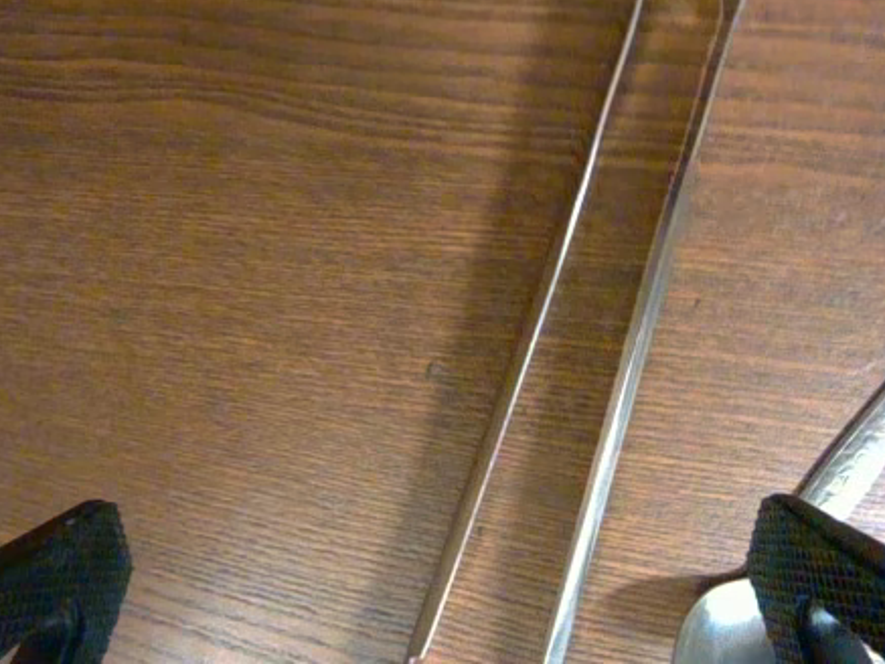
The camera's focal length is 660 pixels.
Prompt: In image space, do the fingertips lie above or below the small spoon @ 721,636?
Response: In the frame, the fingertips are above the small spoon @ 721,636.

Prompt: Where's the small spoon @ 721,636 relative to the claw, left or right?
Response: It's right for the small spoon @ 721,636.

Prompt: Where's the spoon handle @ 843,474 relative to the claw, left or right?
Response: It's right for the spoon handle @ 843,474.

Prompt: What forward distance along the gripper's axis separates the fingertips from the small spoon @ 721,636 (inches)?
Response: Something like 1.8 in.

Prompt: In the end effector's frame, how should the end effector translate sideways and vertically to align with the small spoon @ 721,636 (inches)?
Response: Go 2.9 in right and 3.3 in down.

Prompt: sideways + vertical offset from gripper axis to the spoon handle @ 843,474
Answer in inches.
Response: It's 3.9 in right and 1.5 in down.

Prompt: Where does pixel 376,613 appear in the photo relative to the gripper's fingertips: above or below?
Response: Pixel 376,613 appears below the gripper's fingertips in the photo.

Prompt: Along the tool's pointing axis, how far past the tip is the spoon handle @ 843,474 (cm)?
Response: Something like 5.7 cm.

